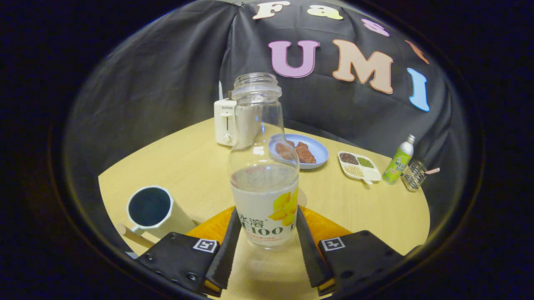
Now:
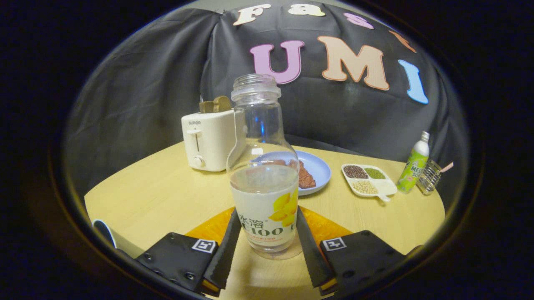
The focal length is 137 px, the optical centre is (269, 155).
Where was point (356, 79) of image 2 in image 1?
[362, 81]
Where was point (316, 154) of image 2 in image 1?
[320, 140]
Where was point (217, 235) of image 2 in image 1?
on the gripper
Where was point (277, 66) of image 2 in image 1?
[293, 62]
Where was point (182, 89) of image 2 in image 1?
[202, 75]
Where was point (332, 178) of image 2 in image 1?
[329, 160]
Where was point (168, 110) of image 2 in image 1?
[191, 93]
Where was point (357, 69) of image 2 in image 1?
[365, 72]
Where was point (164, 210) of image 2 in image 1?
[197, 177]
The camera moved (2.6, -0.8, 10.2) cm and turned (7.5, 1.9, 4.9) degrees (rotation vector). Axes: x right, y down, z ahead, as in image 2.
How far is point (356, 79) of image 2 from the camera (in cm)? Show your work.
Same point in image 1: (362, 81)
Lens distortion: too large to triangulate
Depth by eye ≈ 40.7 cm
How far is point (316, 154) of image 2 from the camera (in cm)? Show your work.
Same point in image 1: (320, 140)
Lens distortion: small
Without the rotation = (320, 140) rotated by (-7.5, -1.9, -4.9) degrees = (314, 154)
Disparity in x = 314 − 316 = -2 px, too small to triangulate
Depth by eye ≈ 45.5 cm
